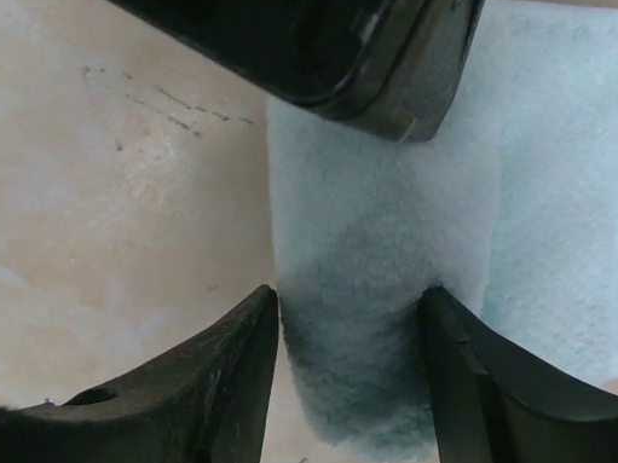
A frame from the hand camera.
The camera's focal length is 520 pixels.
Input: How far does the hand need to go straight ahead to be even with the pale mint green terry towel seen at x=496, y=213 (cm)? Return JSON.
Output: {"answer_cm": 2.2}
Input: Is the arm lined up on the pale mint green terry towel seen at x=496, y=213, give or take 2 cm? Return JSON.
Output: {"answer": false}
